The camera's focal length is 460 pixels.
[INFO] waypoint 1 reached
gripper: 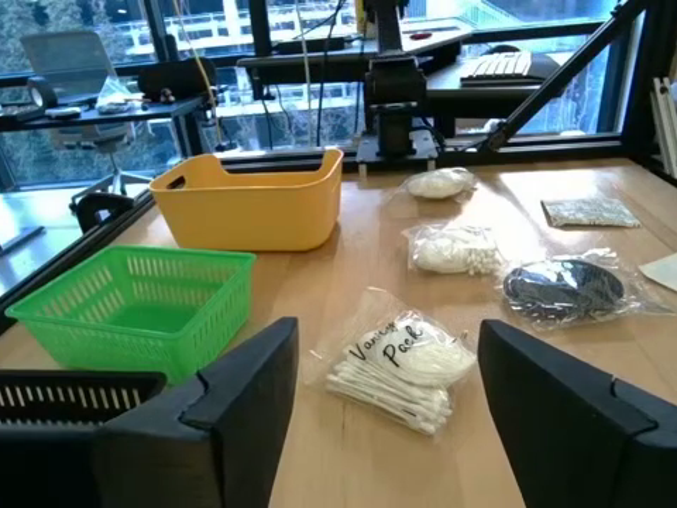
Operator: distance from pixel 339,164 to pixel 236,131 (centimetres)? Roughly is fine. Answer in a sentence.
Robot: The distance of pixel 339,164 from pixel 236,131 is about 265 cm.
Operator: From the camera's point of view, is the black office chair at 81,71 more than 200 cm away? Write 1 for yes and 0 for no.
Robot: 1
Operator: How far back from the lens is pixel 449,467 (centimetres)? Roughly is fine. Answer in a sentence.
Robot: The picture puts pixel 449,467 at a depth of 25 cm.
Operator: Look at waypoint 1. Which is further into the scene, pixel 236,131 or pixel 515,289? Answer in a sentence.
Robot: Of pixel 236,131 and pixel 515,289, the more distant from the viewpoint is pixel 236,131.
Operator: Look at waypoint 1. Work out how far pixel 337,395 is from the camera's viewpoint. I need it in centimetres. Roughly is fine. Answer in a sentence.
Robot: The depth of pixel 337,395 is 30 cm.
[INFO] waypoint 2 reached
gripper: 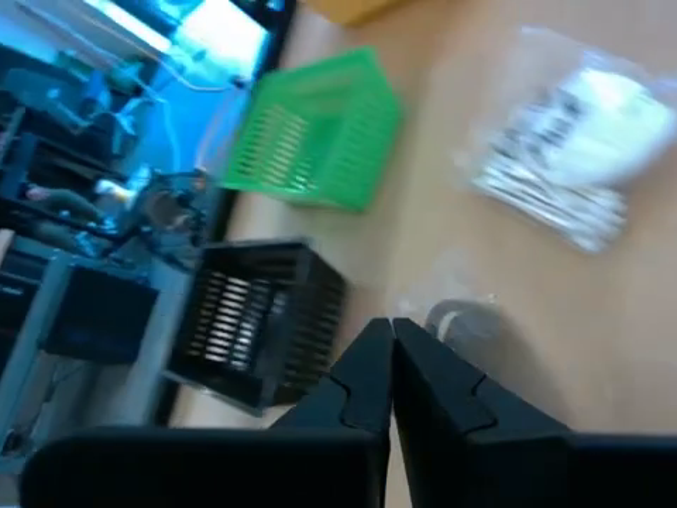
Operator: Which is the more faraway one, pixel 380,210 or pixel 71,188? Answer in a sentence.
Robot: Of pixel 380,210 and pixel 71,188, the one farther from the camera is pixel 71,188.
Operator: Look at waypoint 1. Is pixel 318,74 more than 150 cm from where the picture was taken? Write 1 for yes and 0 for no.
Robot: 0
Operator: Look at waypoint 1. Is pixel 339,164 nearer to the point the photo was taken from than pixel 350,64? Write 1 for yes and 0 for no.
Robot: 1
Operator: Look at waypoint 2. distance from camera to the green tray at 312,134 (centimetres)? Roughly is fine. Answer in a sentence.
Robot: The z-distance from the camera to the green tray at 312,134 is 44 cm.
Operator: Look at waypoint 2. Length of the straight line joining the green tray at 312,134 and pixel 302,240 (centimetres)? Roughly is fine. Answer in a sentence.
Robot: The straight-line distance between the green tray at 312,134 and pixel 302,240 is 18 cm.
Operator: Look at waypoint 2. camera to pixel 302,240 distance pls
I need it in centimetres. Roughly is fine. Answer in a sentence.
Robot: Pixel 302,240 lies at roughly 30 cm from the camera.
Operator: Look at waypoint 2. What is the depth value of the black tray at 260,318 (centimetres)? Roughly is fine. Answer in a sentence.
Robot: The black tray at 260,318 is at a depth of 38 cm.
